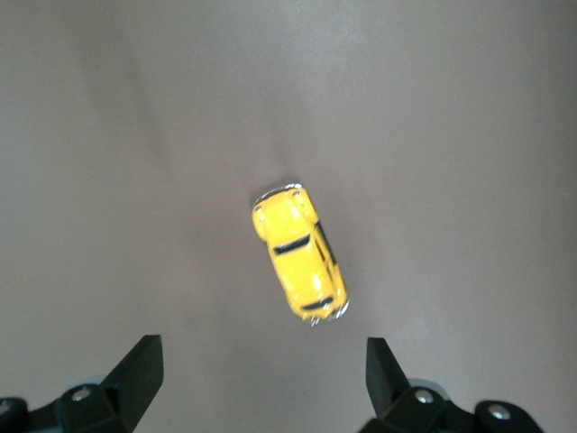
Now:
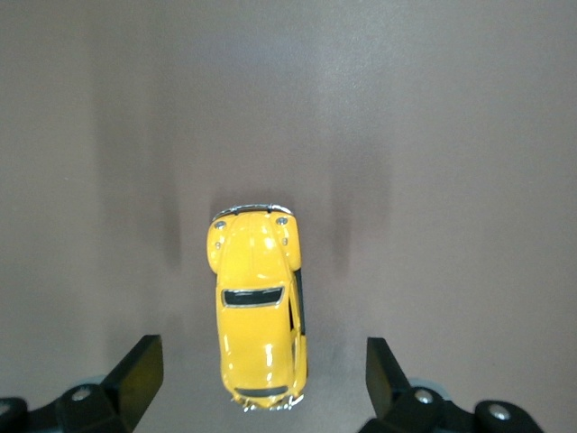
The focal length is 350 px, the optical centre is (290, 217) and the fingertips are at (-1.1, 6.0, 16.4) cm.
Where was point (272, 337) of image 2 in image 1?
[312, 267]
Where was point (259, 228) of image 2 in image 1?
[283, 203]
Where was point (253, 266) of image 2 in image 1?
[287, 227]
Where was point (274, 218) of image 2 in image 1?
[291, 193]
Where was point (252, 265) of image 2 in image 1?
[286, 227]
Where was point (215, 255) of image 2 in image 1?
[261, 229]
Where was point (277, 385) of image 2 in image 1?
[326, 297]
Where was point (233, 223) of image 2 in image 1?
[266, 205]
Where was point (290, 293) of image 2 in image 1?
[315, 237]
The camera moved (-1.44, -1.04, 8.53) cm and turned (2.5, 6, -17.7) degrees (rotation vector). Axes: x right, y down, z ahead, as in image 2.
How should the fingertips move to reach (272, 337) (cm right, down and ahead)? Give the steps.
In image 1: (312, 267)
Lens distortion: small
Without the rotation = (312, 267) rotated by (-2.5, -6, 17.7) degrees = (257, 281)
Shift in y = 281 - 337 = -56 px
Pixels from centre = 281 - 217 = 64 px
Depth = (focal length × move down - pixels from centre × move ahead) / shift = (350 × (-1.04) - 64 × 8.53) / (-56) = (-364 - 545.92) / (-56) = -909.92 / (-56) = 16.2 cm
Right of the camera = (x - centre x) × depth / focal length = (272 - 290) × 16.2 / 350 = -0.8 cm
Down from the camera = (y - centre y) × depth / focal length = (337 - 217) × 16.2 / 350 = 5.6 cm
From the fingertips = (right, down, depth) - fingertips = (-0.8, 5.6, 16.2) - (-1.1, 6.0, 16.4) = (0.3, -0.4, -0.2) cm
Would closing now pinch that exact spot? yes
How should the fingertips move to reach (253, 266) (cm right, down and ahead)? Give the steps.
In image 1: (287, 227)
Lens distortion: small
Without the rotation = (287, 227) rotated by (-2.5, -6, 17.7) degrees = (245, 235)
Shift in y = 235 - 266 = -31 px
Pixels from centre = 235 - 217 = 18 px
Depth = (focal length × move down - pixels from centre × move ahead) / shift = (350 × (-1.04) - 18 × 8.53) / (-31) = (-364 - 153.54) / (-31) = -517.54 / (-31) = 16.7 cm
Right of the camera = (x - centre x) × depth / focal length = (253 - 290) × 16.7 / 350 = -1.8 cm
Down from the camera = (y - centre y) × depth / focal length = (266 - 217) × 16.7 / 350 = 2.3 cm
From the fingertips = (right, down, depth) - fingertips = (-1.8, 2.3, 16.7) - (-1.1, 6.0, 16.4) = (-0.7, -3.7, 0.3) cm
Would closing now pinch that exact spot? no
